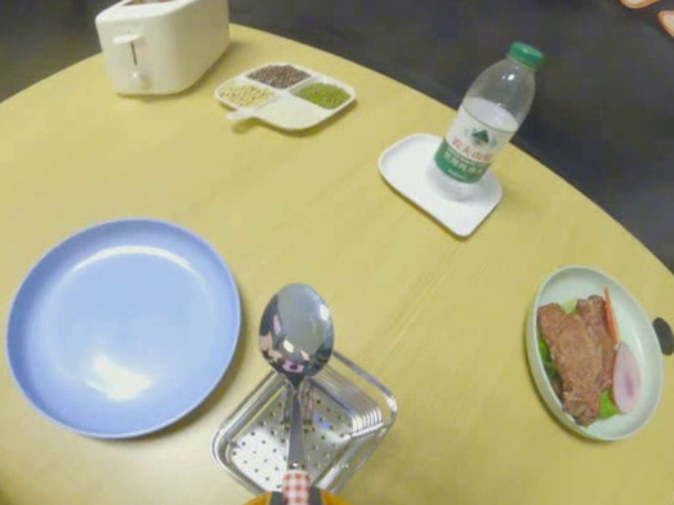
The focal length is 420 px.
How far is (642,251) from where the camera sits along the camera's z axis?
50.8 cm

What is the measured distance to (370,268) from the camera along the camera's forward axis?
0.409 meters

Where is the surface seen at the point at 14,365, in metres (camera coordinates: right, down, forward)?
(-0.275, 0.096, 0.271)

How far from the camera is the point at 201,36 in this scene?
0.494 metres

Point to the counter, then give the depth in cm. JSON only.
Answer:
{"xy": [240, 201], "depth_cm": 43.6}

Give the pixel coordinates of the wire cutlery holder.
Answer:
(358,419)

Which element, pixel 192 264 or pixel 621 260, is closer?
pixel 192 264

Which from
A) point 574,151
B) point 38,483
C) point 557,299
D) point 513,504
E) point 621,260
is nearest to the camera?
point 38,483

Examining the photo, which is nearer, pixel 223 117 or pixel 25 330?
pixel 25 330

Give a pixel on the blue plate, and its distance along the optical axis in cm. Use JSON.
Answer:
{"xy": [121, 326], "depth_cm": 33.0}

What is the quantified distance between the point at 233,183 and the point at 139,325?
0.205 meters

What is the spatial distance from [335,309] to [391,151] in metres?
0.244

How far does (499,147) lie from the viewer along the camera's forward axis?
40.8cm

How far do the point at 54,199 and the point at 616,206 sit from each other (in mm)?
785

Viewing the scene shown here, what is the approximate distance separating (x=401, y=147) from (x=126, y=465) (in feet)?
1.609

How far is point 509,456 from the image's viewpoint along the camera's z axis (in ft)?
1.035

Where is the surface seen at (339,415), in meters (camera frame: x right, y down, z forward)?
(0.004, 0.148, 0.312)

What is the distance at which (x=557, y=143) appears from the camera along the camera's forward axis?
23.18 inches

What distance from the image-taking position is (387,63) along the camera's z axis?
0.709 m

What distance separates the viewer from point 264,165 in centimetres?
47.2
